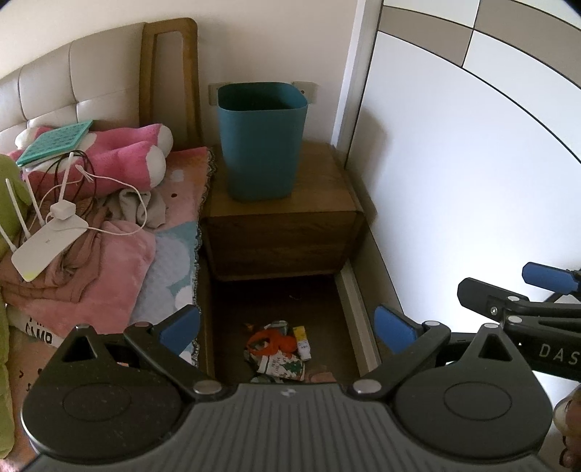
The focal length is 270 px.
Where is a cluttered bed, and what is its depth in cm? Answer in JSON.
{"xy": [109, 254], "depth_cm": 45.6}
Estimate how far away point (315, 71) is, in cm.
76.9
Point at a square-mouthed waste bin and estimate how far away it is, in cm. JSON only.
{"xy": [262, 141], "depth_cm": 59.5}
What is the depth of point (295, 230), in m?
0.806
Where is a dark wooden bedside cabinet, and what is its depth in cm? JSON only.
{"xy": [283, 225], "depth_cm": 78.2}
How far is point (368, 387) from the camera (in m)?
0.059
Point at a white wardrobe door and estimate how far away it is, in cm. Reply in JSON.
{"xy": [454, 163], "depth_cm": 46.6}
